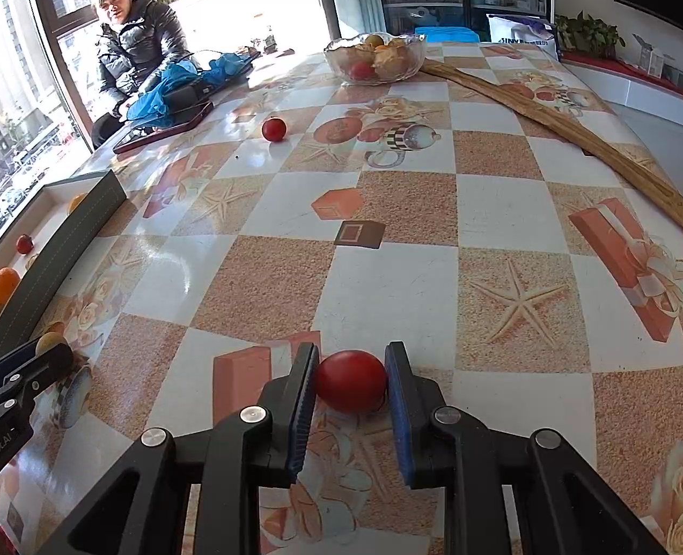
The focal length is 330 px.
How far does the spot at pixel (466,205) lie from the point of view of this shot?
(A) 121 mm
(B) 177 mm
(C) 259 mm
(B) 177 mm
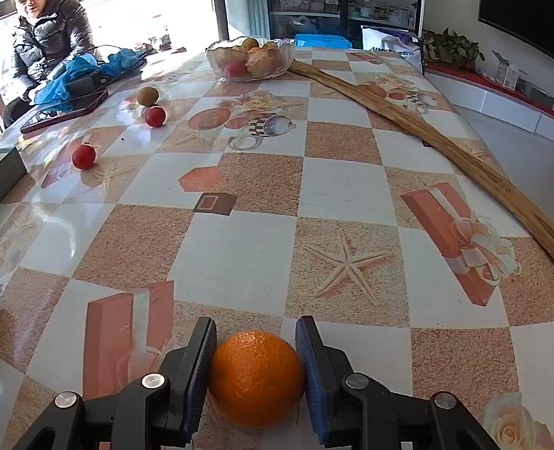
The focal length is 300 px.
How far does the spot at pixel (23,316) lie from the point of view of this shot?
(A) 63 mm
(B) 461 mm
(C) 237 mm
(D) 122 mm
(D) 122 mm
